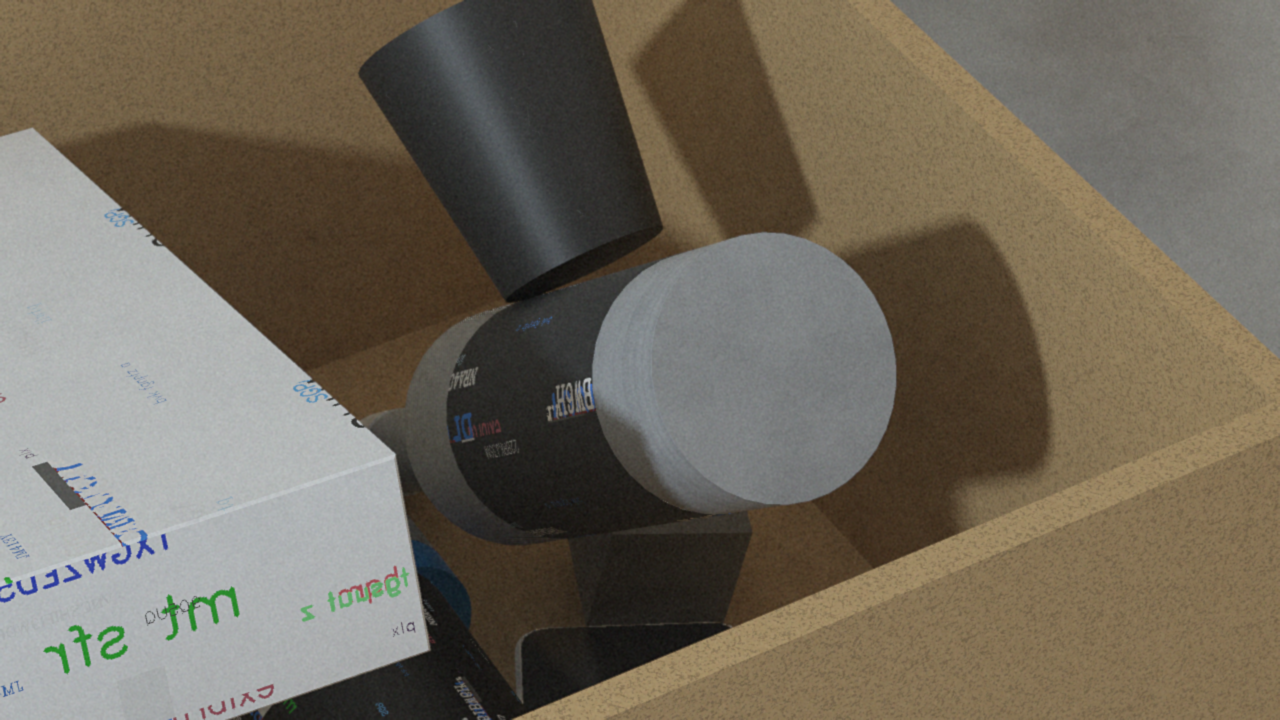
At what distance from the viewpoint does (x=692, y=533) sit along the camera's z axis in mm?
1317

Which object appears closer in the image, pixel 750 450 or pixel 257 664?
pixel 257 664

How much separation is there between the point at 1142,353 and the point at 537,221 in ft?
0.608

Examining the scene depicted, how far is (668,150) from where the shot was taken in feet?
4.622

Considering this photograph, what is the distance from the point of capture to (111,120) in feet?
4.401

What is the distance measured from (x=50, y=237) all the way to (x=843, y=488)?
1.018ft

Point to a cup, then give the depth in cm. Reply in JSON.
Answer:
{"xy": [520, 137], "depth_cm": 121.4}

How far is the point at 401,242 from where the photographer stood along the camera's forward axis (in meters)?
1.442

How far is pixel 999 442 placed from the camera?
4.147ft

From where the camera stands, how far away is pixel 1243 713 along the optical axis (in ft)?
3.842

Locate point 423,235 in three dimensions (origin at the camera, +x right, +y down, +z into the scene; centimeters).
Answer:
(-7.7, -4.4, 144.6)

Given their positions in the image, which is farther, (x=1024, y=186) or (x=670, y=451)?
(x=1024, y=186)

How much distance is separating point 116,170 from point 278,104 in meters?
0.061

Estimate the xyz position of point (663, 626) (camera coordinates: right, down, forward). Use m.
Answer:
(0.008, 0.088, 1.344)

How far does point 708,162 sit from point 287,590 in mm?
394

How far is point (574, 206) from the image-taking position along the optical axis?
47.84 inches

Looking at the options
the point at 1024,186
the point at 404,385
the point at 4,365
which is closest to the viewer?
the point at 4,365

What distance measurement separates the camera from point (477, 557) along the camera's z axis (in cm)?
138.1
